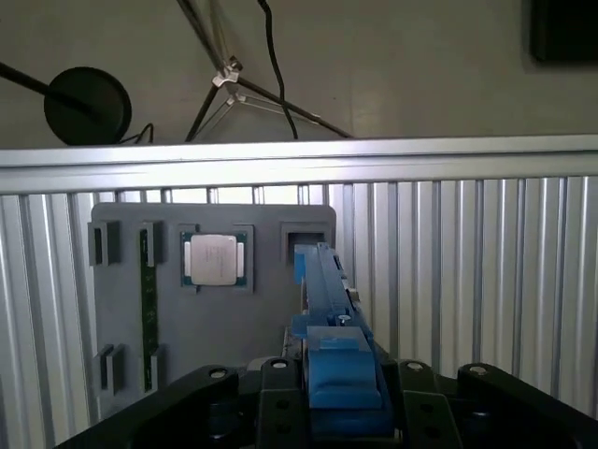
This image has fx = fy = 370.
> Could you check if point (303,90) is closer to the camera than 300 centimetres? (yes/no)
Yes
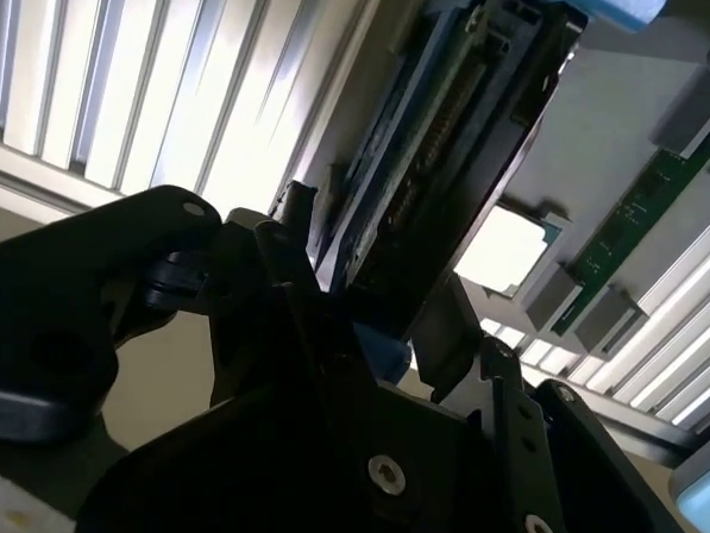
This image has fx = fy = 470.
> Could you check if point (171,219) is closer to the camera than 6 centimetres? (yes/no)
No
